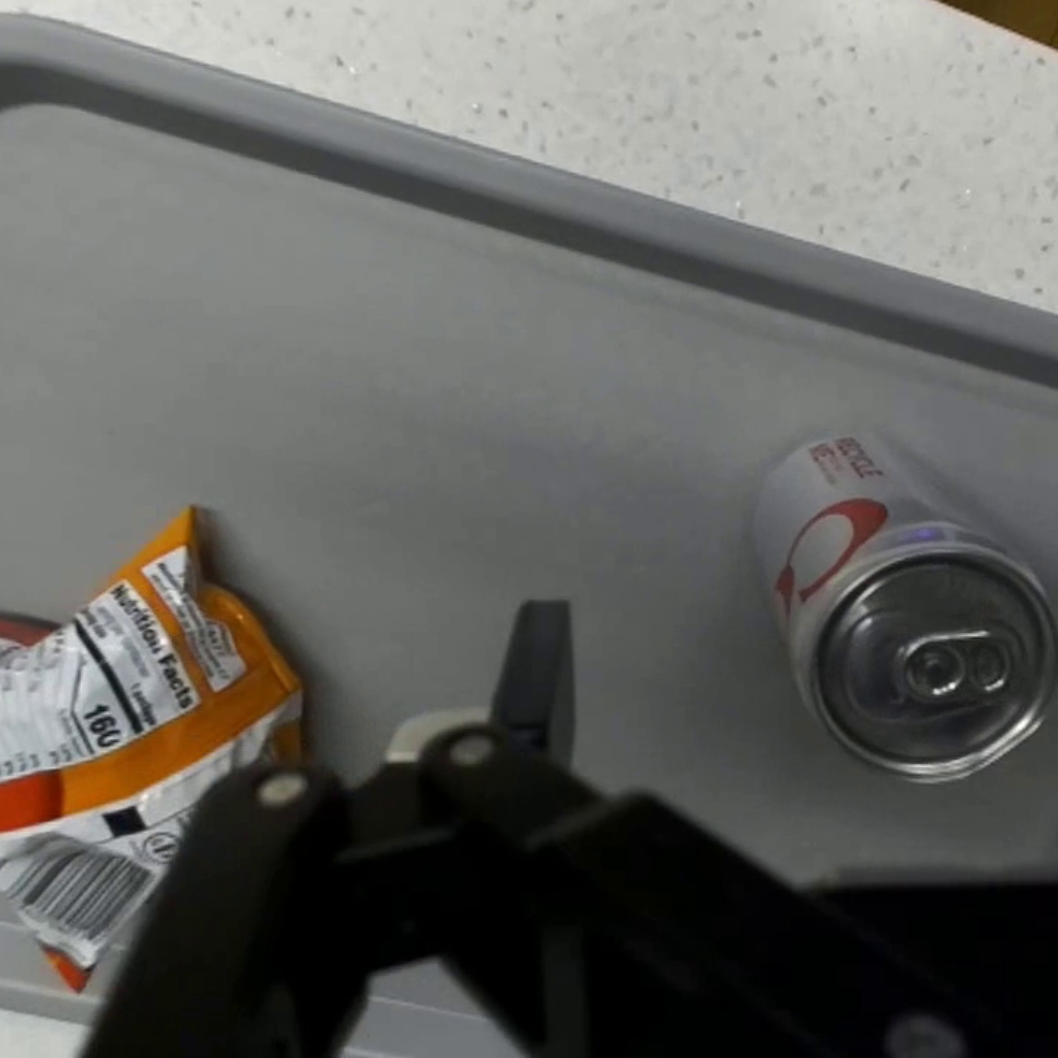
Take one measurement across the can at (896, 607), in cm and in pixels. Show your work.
Real span ≈ 5.2 cm
Opposite edges: (810, 707), (970, 523)
Span in pixels = √((970 - 810)² + (707 - 523)²) = 244 px
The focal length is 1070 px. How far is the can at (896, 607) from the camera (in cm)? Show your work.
Depth = focal length × real span / span in pixels = 1070 × 5.2 / 244 = 22.8 cm
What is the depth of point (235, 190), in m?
0.293
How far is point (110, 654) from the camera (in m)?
0.277
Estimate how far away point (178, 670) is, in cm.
28.6
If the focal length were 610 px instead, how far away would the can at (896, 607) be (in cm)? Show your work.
Depth = focal length × real span / span in pixels = 610 × 5.2 / 244 = 13.0 cm
